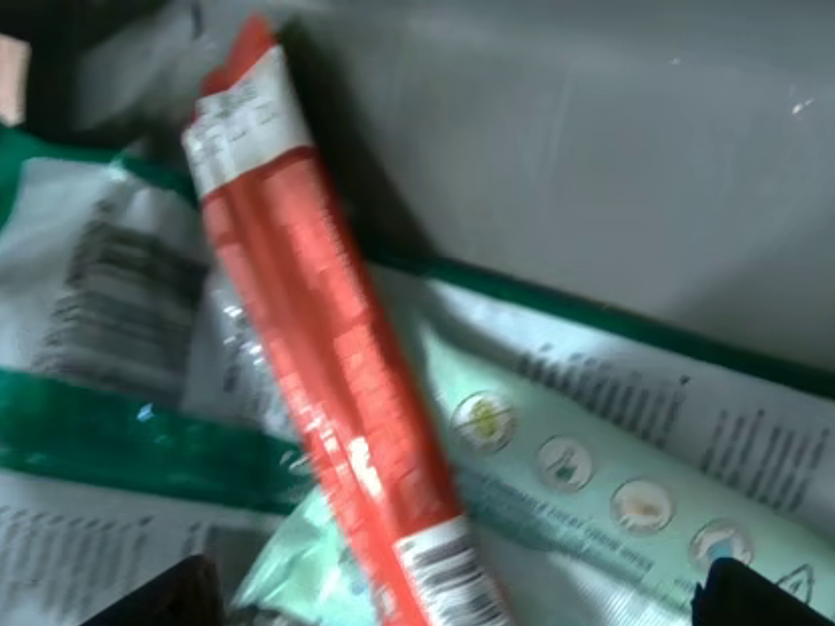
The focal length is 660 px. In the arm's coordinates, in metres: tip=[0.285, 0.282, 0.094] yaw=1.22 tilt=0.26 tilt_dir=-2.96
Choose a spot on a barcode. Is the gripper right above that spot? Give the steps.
Barcode: pixel (455, 590)
Going straight down, the gripper lands at: (476, 473)
Error right in the image ≈ -0.002 m
Error up in the image ≈ -0.019 m
Image right, in the arm's axes = (cos(yaw), sin(yaw)) = (cos(1.22), sin(1.22)) = (0.344, 0.939)
Image up, in the arm's axes = (-sin(yaw), cos(yaw)) = (-0.939, 0.344)
Move = error right · image right + error up · image up = -0.002 · (0.344, 0.939) + (-0.019) · (-0.939, 0.344) = (0.017, -0.008) m
New position = tip + move = (0.285, 0.282) + (0.017, -0.008) = (0.302, 0.274) m
Distance to move = √(0.017² + (-0.008)²) = 0.019 m
Lined up (within 0.02 m)? 0.019 < 0.02, so yes
